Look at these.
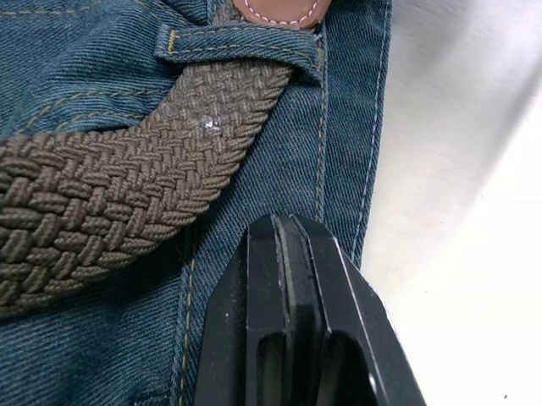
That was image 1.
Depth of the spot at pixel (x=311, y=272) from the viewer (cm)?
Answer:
6.6
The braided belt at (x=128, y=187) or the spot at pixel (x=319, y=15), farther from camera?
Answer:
spot at pixel (x=319, y=15)
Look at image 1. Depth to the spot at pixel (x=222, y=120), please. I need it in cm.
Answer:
8.6
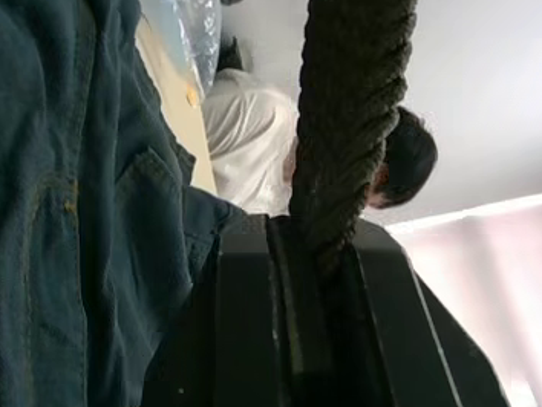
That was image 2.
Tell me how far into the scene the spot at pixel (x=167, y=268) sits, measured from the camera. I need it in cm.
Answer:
35.4
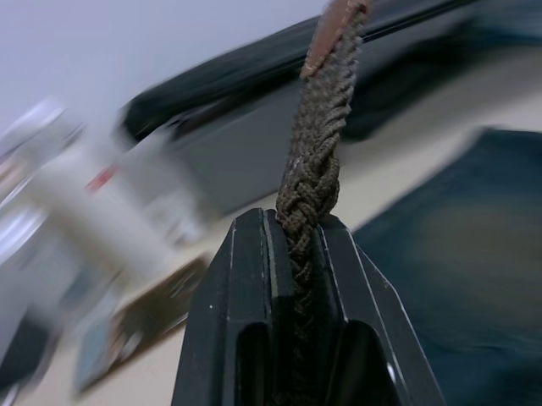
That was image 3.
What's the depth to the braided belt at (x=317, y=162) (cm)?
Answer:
7.4
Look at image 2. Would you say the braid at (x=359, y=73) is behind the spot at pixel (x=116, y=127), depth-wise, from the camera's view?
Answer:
No.
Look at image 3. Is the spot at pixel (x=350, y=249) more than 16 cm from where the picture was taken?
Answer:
No.
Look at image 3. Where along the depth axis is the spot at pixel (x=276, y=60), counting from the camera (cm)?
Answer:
33.0
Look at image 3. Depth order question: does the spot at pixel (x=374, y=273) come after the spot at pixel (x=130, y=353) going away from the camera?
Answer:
No.
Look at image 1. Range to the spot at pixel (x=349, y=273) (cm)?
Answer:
6.5
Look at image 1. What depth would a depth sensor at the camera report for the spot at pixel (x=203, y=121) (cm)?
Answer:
8.4
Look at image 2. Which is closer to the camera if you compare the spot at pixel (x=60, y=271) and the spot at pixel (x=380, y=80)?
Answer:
spot at pixel (x=380, y=80)
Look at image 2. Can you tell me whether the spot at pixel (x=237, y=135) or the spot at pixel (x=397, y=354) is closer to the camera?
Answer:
spot at pixel (x=397, y=354)
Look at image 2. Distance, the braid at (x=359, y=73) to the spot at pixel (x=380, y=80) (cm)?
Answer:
0.3
